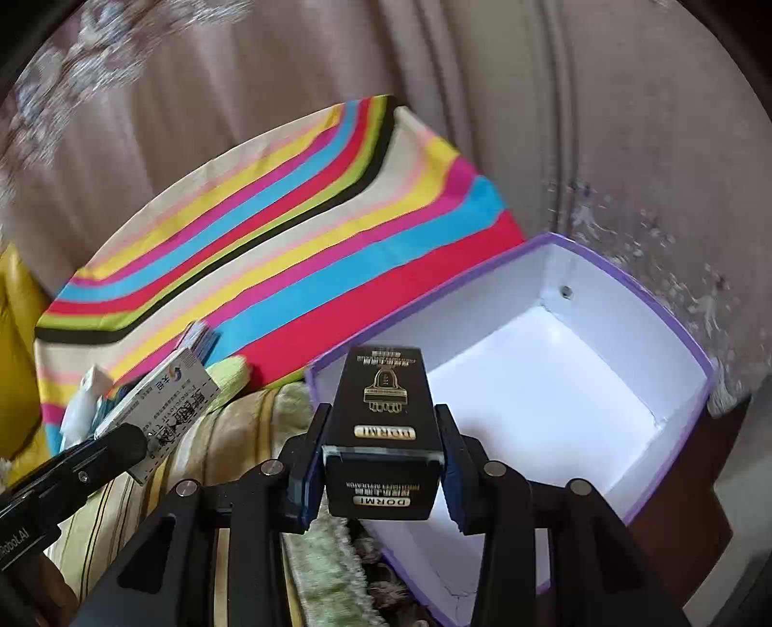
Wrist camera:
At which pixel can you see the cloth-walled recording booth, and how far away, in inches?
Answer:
No cloth-walled recording booth visible.
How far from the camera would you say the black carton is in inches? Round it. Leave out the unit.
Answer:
4
